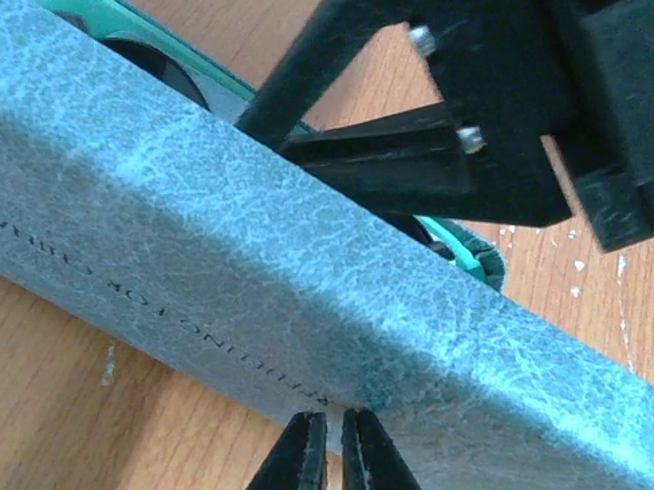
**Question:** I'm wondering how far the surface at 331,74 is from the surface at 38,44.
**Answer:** 5.2 centimeters.

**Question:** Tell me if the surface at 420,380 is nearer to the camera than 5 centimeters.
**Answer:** Nope.

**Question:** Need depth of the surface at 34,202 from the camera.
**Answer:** 7.5 centimeters.

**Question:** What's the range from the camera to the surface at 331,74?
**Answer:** 10.1 centimeters.

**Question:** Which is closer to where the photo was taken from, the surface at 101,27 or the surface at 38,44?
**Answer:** The surface at 38,44.

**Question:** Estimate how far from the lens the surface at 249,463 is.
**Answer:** 13.4 centimeters.

